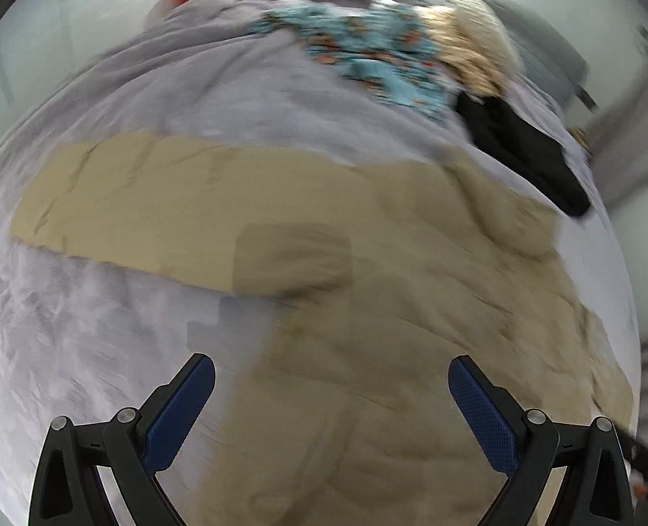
<question>Quick one: depth of the point at (286, 90)? (Unit: inches) Tell me briefly.</question>
<answer>I'd estimate 15.3 in.</answer>
<question>Quick one: depth of the point at (233, 144)? (Unit: inches) Tell me briefly.</question>
<answer>I'd estimate 12.2 in.</answer>
<question>Quick one: depth of the point at (339, 261)? (Unit: inches) Tell me briefly.</question>
<answer>I'd estimate 9.7 in.</answer>
<question>Quick one: depth of the point at (212, 188)? (Unit: inches) Tell me briefly.</question>
<answer>I'd estimate 9.6 in.</answer>
<question>Quick one: depth of the point at (287, 305)? (Unit: inches) Tell me briefly.</question>
<answer>I'd estimate 9.1 in.</answer>
<question>Quick one: depth of the point at (222, 314)? (Unit: inches) Tell me briefly.</question>
<answer>I'd estimate 8.6 in.</answer>
<question>Distance of the point at (102, 289) from the lens? (Unit: inches) Tell me briefly.</question>
<answer>7.8 in from the camera.</answer>
